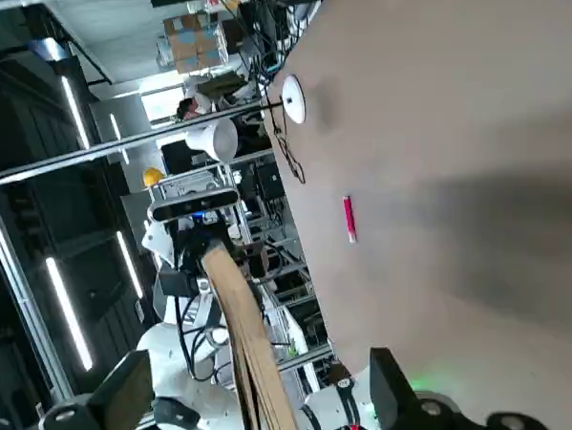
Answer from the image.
what's the real distance pixel (335, 348) to the book at (246, 338)
Options: 60.0 inches | 36.5 inches | 98.5 inches
60.0 inches
From this vantage point, how far off is the book at (246, 338)?
Options: 8.1 inches | 3.8 inches
8.1 inches
Please determine how far apart pixel (427, 277) and pixel (481, 337) are.
Options: 10.6 inches | 41.6 inches | 21.0 inches | 5.3 inches
5.3 inches
Tell me the distance between pixel (370, 89) and pixel (406, 351).
Options: 13.9 inches | 23.3 inches
23.3 inches
camera to pixel (372, 345) distance pls
Options: 43.1 inches | 75.7 inches
43.1 inches
Give me the depth of pixel (323, 230).
Options: 49.2 inches | 28.9 inches | 143.1 inches | 83.9 inches
49.2 inches
Farther one, pixel (335, 348) or pixel (370, 89)?
Options: pixel (335, 348) | pixel (370, 89)
pixel (335, 348)
